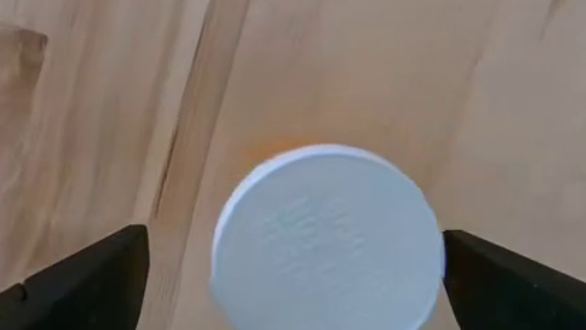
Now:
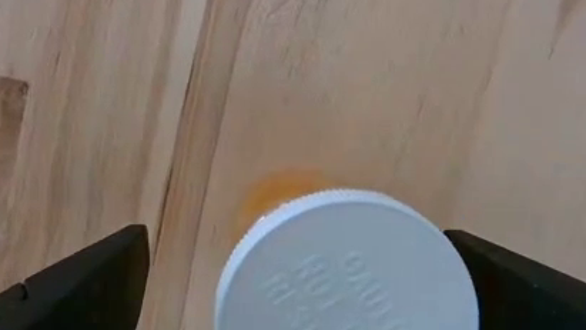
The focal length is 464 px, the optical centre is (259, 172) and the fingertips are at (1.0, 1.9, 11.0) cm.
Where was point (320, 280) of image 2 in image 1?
[307, 222]
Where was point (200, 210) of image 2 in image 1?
[203, 163]
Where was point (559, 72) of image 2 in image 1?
[548, 54]
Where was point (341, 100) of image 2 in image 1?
[339, 69]
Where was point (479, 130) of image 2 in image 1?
[467, 106]
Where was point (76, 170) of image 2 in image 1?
[88, 121]
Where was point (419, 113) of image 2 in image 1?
[411, 85]
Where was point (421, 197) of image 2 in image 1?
[408, 164]
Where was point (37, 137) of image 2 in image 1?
[53, 88]
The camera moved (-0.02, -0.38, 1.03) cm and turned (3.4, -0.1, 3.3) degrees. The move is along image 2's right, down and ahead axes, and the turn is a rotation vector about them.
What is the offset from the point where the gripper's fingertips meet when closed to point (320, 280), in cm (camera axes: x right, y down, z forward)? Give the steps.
In image 1: (307, 222)
Lens distortion: small
With the camera's turn undone = (307, 222) rotated by (-3.4, 0.1, -3.3) degrees = (312, 247)
Disparity in y = 247 − 280 = -33 px
Pixels from centre = 247 − 172 = 75 px
Depth = (focal length × move down − pixels from centre × move ahead) ÷ disparity = (464 × (-0.38) − 75 × 1.03) ÷ (-33) = (-176.32 − 77.25) ÷ (-33) = -253.57 ÷ (-33) = 7.7 cm
Right of the camera = (x − centre x) × depth ÷ focal length = (320 − 259) × 7.7 ÷ 464 = 1.0 cm
Down from the camera = (y − centre y) × depth ÷ focal length = (280 − 172) × 7.7 ÷ 464 = 1.8 cm
Offset = (right, down, depth) − fingertips = (1.0, 1.8, 7.7) − (1.0, 1.9, 11.0) = (0.0, -0.1, -3.3) cm
Between the fingers? maybe
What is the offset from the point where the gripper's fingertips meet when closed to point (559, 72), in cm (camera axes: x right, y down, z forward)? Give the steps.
In image 1: (548, 54)
Lens distortion: small
With the camera's turn undone = (548, 54) rotated by (-3.4, 0.1, -3.3) degrees = (539, 67)
Disparity in x = 539 − 559 = -20 px
Pixels from centre = 539 − 259 = 280 px
Depth = (focal length × move right − pixels from centre × move ahead) ÷ disparity = (464 × (-0.02) − 280 × 1.03) ÷ (-20) = (-9.28 − 288.4) ÷ (-20) = -297.68 ÷ (-20) = 14.9 cm
Right of the camera = (x − centre x) × depth ÷ focal length = (559 − 259) × 14.9 ÷ 464 = 9.6 cm
Down from the camera = (y − centre y) × depth ÷ focal length = (72 − 172) × 14.9 ÷ 464 = -3.2 cm
Offset = (right, down, depth) − fingertips = (9.6, -3.2, 14.9) − (1.0, 1.9, 11.0) = (8.6, -5.1, 3.9) cm
Between the fingers? no
